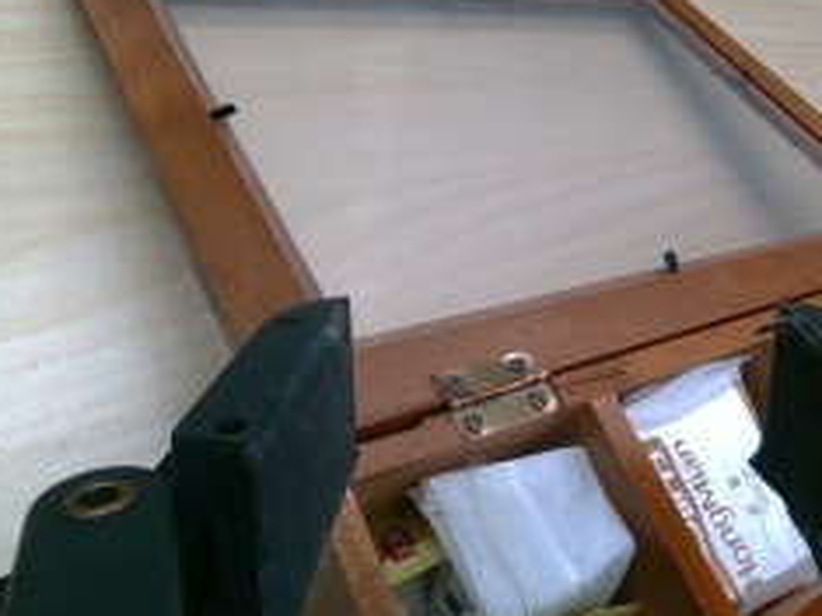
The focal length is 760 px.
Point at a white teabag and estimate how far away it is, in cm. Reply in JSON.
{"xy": [529, 526], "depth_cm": 14.5}
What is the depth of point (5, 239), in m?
0.181
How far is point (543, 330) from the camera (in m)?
0.171
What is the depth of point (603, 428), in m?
0.158
